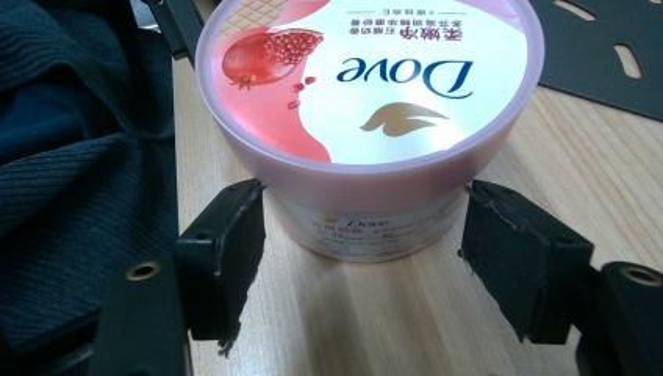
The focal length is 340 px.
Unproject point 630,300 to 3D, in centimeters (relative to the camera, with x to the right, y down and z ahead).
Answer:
(5.0, 1.9, 5.6)

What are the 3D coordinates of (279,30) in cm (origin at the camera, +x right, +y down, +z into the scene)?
(-1.3, -4.0, 8.5)

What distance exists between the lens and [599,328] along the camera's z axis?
61mm

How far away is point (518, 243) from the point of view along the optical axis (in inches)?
2.85

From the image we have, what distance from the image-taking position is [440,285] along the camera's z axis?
12.8 centimetres

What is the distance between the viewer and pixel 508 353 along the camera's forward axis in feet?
0.38

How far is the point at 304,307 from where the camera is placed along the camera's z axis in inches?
5.04

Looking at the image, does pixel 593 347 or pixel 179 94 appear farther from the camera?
pixel 179 94

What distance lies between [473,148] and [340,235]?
0.185 ft

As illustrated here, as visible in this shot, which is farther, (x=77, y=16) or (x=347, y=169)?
(x=77, y=16)

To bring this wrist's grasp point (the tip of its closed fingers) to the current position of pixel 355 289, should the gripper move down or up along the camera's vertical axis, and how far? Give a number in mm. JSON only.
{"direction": "down", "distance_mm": 32}

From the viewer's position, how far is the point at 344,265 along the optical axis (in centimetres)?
13.4

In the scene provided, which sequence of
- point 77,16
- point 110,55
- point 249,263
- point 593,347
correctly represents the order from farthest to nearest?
point 77,16 → point 110,55 → point 249,263 → point 593,347

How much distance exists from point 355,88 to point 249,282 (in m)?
0.05

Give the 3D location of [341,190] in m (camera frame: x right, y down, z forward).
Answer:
(0.002, 0.001, 0.072)

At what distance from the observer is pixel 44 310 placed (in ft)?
0.50

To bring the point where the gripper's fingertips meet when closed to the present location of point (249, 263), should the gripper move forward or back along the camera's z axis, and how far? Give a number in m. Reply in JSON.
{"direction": "back", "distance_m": 0.030}

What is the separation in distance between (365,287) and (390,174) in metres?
0.07

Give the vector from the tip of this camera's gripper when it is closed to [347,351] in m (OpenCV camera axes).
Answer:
(-0.003, 0.051, 0.007)

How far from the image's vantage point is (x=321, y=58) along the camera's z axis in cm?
8.1

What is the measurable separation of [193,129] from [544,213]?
16.1 cm

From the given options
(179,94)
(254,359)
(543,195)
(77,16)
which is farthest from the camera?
(77,16)

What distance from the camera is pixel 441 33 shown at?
0.08 metres

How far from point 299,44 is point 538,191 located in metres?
0.12

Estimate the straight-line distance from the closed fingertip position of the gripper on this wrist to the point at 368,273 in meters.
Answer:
0.03

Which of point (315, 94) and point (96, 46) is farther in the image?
point (96, 46)

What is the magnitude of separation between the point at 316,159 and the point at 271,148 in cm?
1.0
